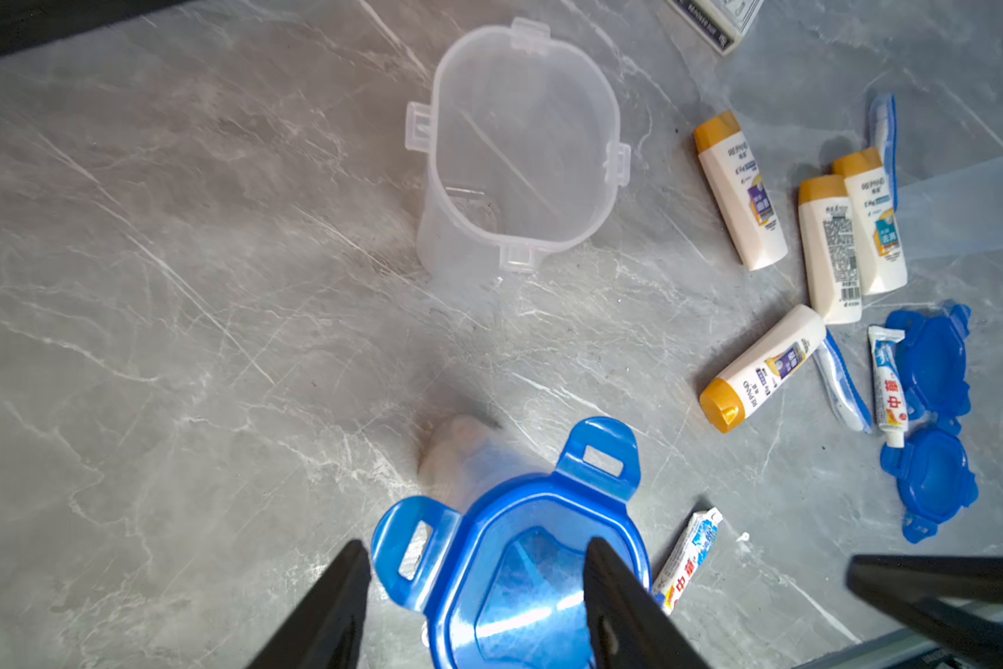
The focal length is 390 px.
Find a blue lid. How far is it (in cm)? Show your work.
Location: (931, 354)
Endpoints: (928, 317), (931, 411)
Span in pixels = sqrt((931 - 928)**2 + (411 - 317)**2) = 94 px
Actual span ~ 8.5 cm
Distance = focal length * actual span / span in pixels = 390 * 8.5 / 94 = 35.3 cm
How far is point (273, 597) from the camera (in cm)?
25.3
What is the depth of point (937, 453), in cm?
37.9
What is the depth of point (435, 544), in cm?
13.3
